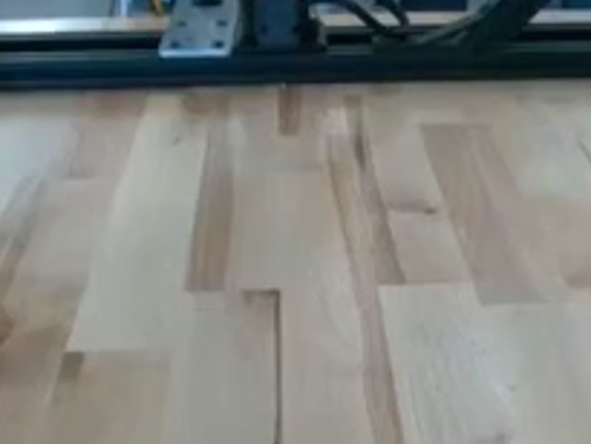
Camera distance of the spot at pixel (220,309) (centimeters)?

about 41.2 centimeters

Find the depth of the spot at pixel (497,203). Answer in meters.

about 0.498 meters

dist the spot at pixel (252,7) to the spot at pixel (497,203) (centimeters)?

about 25.9 centimeters

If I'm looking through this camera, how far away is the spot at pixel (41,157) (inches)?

about 22.4 inches

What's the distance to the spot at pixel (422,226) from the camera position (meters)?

about 0.477 meters

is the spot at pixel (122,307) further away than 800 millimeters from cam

no

